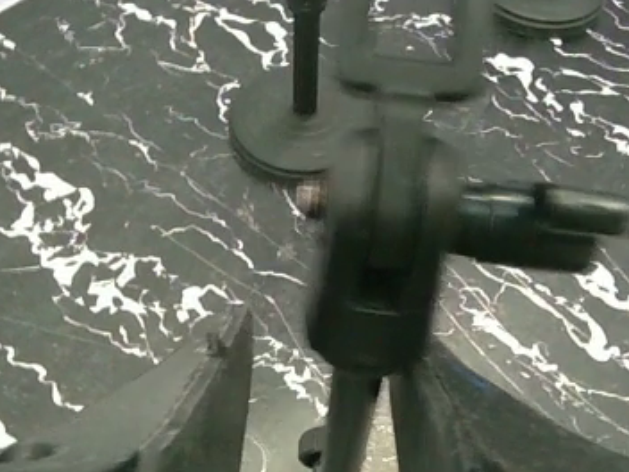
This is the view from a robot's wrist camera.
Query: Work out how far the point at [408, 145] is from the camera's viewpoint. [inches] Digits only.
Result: 3.8
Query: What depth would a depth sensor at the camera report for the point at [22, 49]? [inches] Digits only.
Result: 21.9
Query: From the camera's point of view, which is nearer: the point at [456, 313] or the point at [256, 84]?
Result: point at [456, 313]
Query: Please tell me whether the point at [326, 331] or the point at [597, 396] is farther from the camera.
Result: point at [597, 396]
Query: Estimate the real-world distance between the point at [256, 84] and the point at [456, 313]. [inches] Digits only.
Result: 8.9
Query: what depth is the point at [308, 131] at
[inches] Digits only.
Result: 19.2
